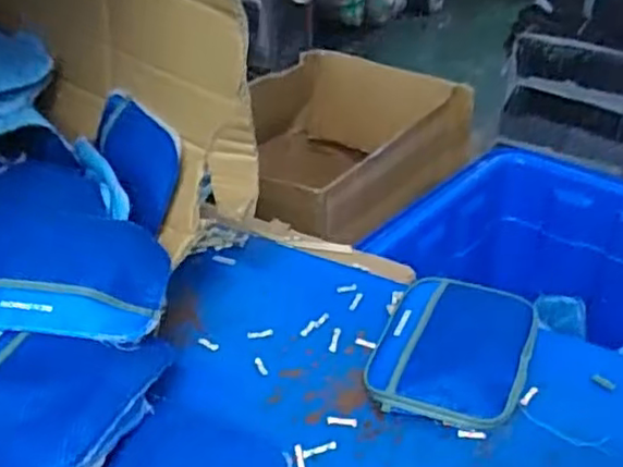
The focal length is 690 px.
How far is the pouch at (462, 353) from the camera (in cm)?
65.9
